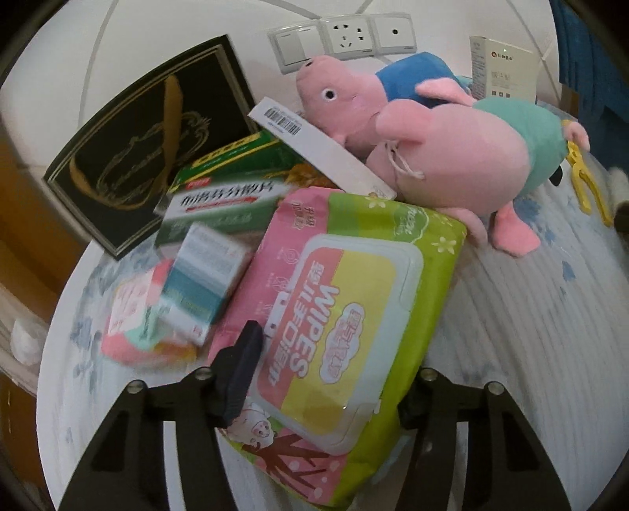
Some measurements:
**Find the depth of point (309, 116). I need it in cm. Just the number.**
20

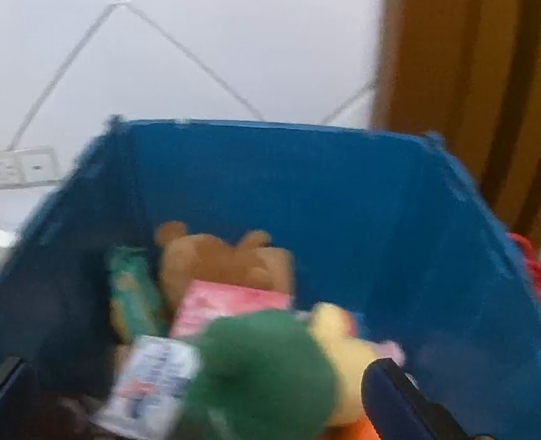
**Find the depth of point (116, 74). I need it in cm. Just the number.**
62

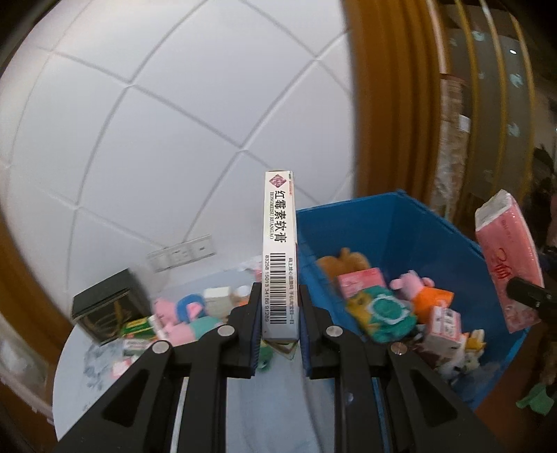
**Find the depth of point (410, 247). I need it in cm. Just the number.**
57

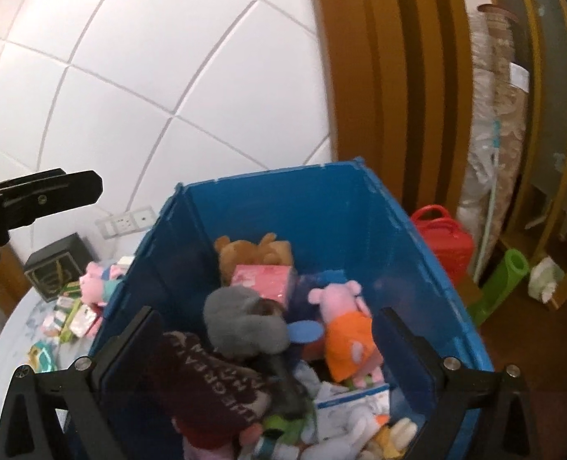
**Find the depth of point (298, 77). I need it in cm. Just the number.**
63

